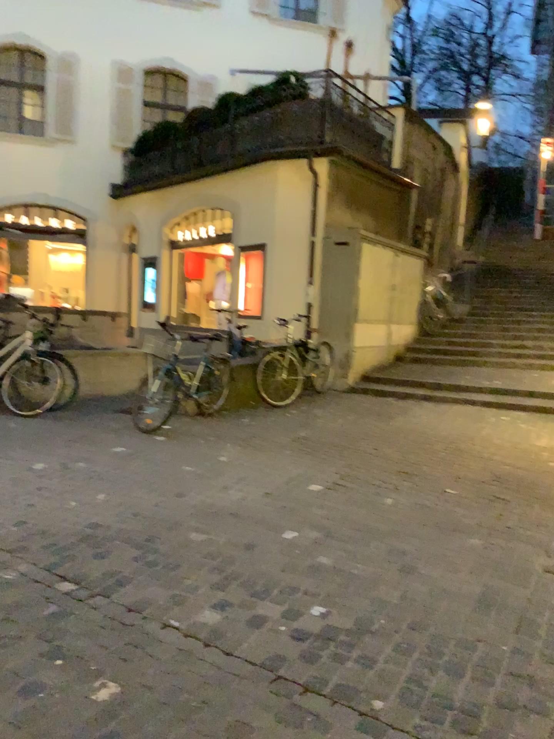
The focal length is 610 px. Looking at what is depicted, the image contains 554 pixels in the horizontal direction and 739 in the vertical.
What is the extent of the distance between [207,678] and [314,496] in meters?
2.00

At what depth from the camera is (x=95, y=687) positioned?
2.10 m

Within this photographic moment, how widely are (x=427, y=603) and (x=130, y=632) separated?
51.5 inches

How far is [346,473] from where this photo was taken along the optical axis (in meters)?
4.62

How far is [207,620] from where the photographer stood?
256 cm

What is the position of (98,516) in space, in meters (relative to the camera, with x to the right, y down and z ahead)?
(-1.06, 0.92, 3.64)

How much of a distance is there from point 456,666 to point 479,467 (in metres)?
2.69

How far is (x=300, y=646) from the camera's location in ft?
7.87

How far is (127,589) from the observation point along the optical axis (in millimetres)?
2801

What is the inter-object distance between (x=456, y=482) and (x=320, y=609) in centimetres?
212

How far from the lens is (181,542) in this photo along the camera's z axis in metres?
3.32

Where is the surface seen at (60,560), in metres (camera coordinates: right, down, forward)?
(-1.08, 1.00, 3.06)

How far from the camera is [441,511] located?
3896 mm

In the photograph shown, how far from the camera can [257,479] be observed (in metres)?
4.43

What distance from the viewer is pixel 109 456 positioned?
4.83 metres

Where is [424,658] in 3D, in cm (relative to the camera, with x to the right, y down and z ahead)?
(57, 114, 236)
